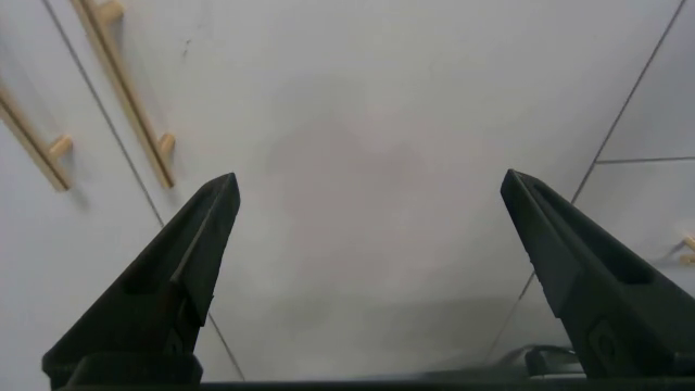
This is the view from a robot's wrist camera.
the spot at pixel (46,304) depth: 38.5 centimetres
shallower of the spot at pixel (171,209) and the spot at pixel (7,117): the spot at pixel (7,117)
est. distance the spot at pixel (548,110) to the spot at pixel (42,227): 43.5 centimetres
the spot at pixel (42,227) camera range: 30.6 centimetres
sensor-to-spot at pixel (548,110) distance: 26.6 centimetres
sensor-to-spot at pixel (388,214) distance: 32.7 centimetres
